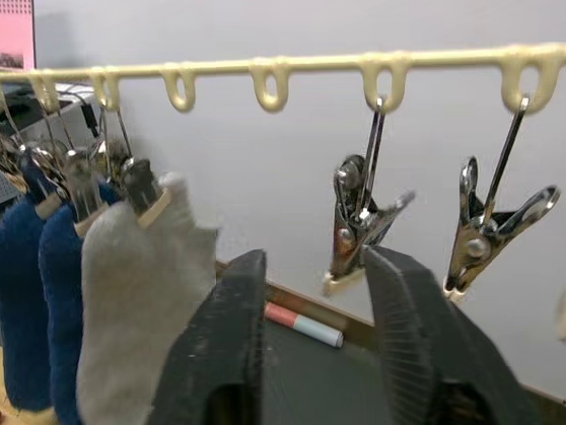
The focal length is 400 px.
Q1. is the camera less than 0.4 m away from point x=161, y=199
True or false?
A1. True

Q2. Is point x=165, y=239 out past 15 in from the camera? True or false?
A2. False

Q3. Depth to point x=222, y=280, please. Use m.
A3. 0.085 m

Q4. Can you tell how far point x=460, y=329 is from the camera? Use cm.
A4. 6.8 cm

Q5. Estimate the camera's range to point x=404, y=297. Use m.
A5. 0.076 m

